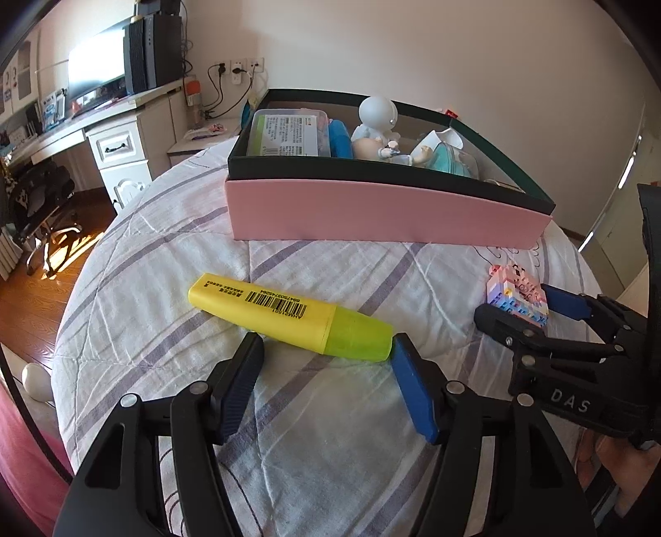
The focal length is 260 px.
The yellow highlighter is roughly two centimetres across.
